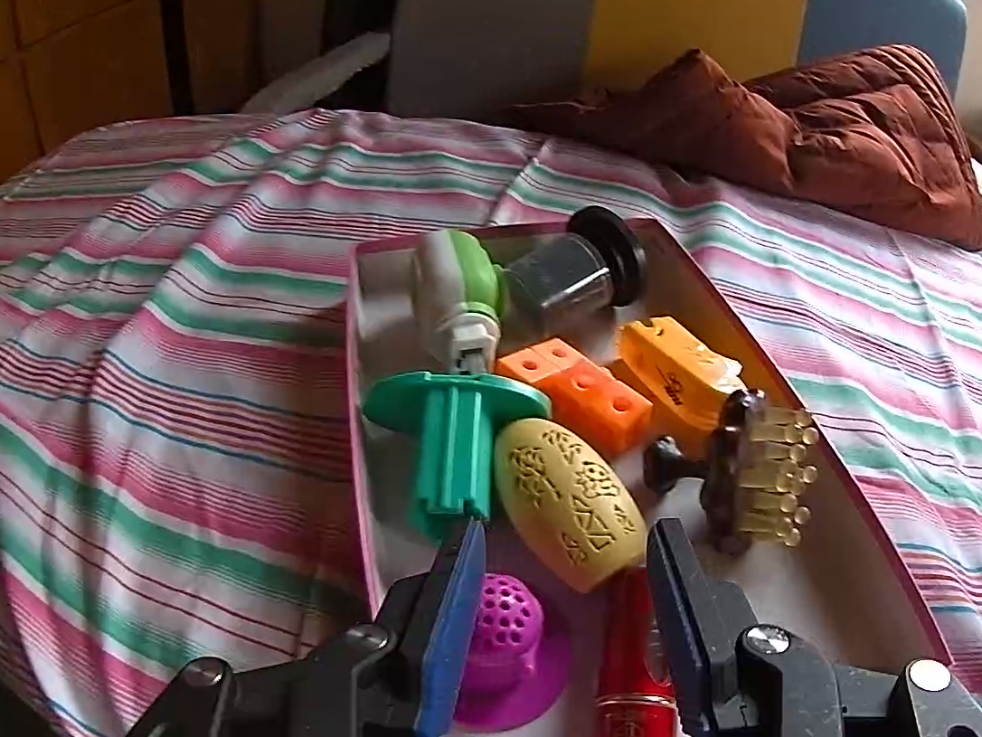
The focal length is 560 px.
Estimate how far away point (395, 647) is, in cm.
7.5
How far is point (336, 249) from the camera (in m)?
0.328
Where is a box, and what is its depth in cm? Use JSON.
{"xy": [838, 468], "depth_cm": 21.0}
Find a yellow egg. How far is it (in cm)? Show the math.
Position in the image: (571, 505)
Edge pixels: (518, 534), (611, 468)
Apparent span = √((611 - 518)² + (534 - 468)²) = 114 px
True span ≈ 4.1 cm
Depth = focal length · true span / apparent span = 560 · 4.1 / 114 = 20.1 cm
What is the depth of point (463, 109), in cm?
93.7
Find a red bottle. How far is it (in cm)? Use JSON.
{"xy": [635, 694], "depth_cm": 14.4}
